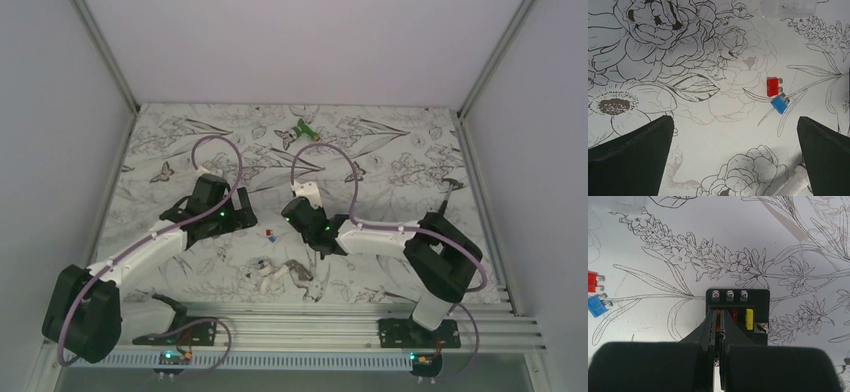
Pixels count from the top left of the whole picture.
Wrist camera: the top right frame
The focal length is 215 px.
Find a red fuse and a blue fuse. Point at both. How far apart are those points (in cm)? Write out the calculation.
Red fuse: at (772, 85), depth ≈ 23.1 cm
Blue fuse: at (780, 105), depth ≈ 24.2 cm
Difference across the image ≈ 2.5 cm
Depth difference = 24.2 − 23.1 = 1.1 cm
Straight-line distance = √(difference across the image² + depth difference²) = √(2.5² + 1.1²) = 2.7 cm
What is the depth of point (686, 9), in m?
0.182
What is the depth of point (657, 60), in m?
0.184
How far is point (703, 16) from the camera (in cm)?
18.9
